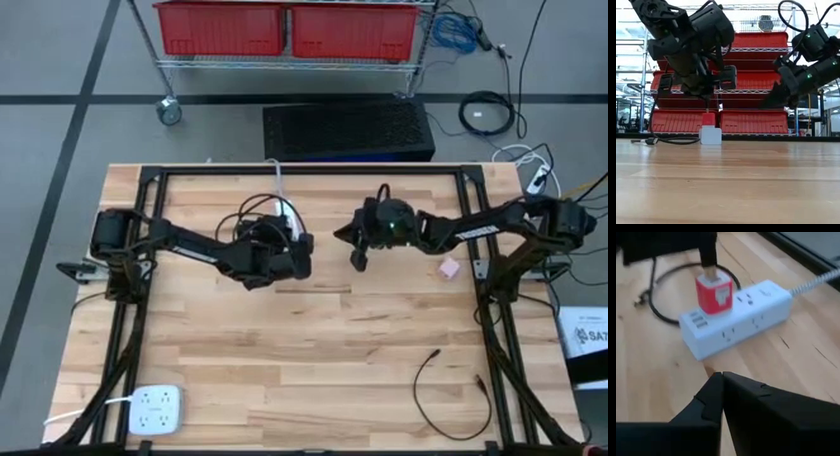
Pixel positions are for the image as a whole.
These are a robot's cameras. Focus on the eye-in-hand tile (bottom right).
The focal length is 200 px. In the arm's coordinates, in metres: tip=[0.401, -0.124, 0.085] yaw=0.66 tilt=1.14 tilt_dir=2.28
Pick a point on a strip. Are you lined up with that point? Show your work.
Strip: pixel (740, 318)
Spot straight below the gripper: (725, 439)
Gap right in the picture ≈ 0.027 m
Gap up in the picture ≈ 0.115 m
Picture right, in the arm's axes = (cos(yaw), sin(yaw)) = (cos(0.66), sin(0.66)) = (0.790, 0.613)
Picture up, in the arm's axes = (-sin(yaw), cos(yaw)) = (-0.613, 0.790)
Move = gap right · picture right + gap up · picture up = 0.027 · (0.790, 0.613) + 0.115 · (-0.613, 0.790) = (-0.049, 0.107) m
Goal = tip + move = (0.401, -0.124) + (-0.049, 0.107) = (0.352, -0.017) m
Length of the move = √((-0.049)² + 0.107²) = 0.118 m
Lined up (within 0.02 m)? 0.118 ≥ 0.02, so no
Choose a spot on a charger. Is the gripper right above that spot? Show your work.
Charger: pixel (713, 293)
Spot straight below the gripper: (725, 439)
Gap right in the picture ≈ -0.001 m
Gap up in the picture ≈ 0.116 m
Picture right, in the arm's axes = (cos(yaw), sin(yaw)) = (cos(0.66), sin(0.66)) = (0.790, 0.613)
Picture up, in the arm's axes = (-sin(yaw), cos(yaw)) = (-0.613, 0.790)
Move = gap right · picture right + gap up · picture up = -0.001 · (0.790, 0.613) + 0.116 · (-0.613, 0.790) = (-0.072, 0.091) m
Goal = tip + move = (0.401, -0.124) + (-0.072, 0.091) = (0.329, -0.033) m
Length of the move = √((-0.072)² + 0.091²) = 0.116 m
Lined up (within 0.02 m)? 0.116 ≥ 0.02, so no
